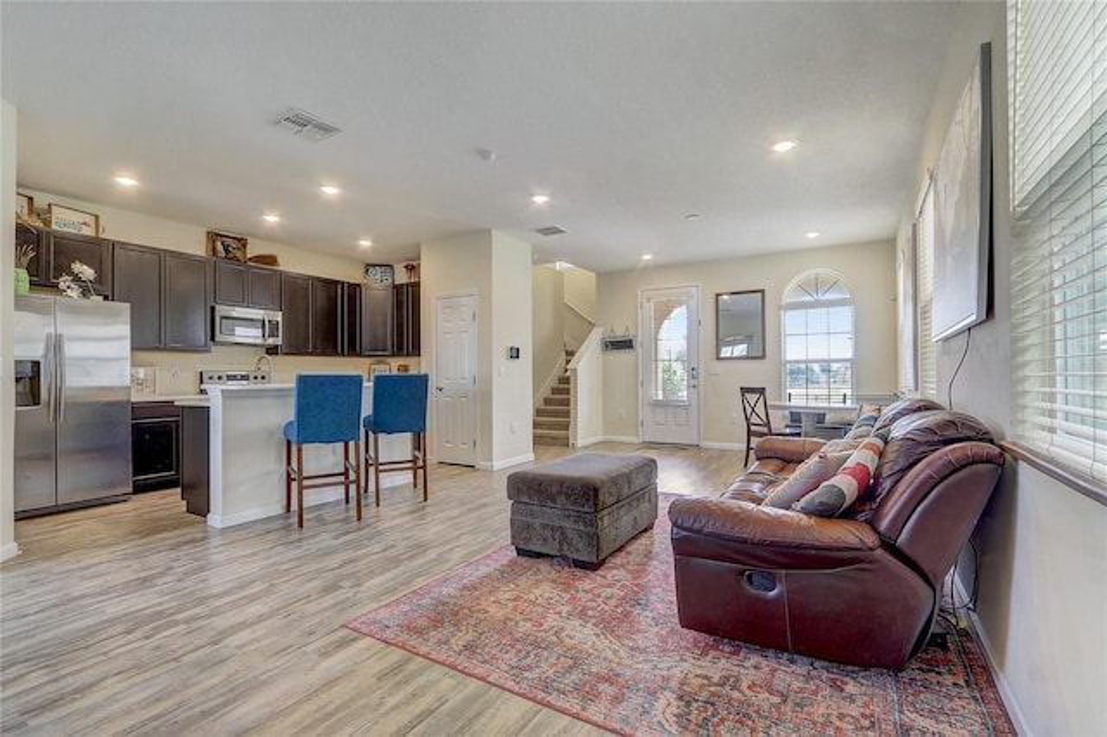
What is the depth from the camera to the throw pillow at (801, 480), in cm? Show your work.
Edge pixels: (770, 506), (843, 451)
Actual size across the view ≈ 36.4 cm
Size in the image = √((843 - 770)² + (506 - 451)²) = 91 px
Focal length ≈ 530 px
Depth = focal length · actual size / size in the image = 530 · 36.4 / 91 = 212.0 cm
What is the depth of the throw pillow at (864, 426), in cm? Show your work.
Edge pixels: (874, 413), (853, 439)
Actual size across the view ≈ 19.9 cm
Size in the image = √((874 - 853)² + (439 - 413)²) = 33 px
Depth = focal length · actual size / size in the image = 530 · 19.9 / 33 = 319.6 cm
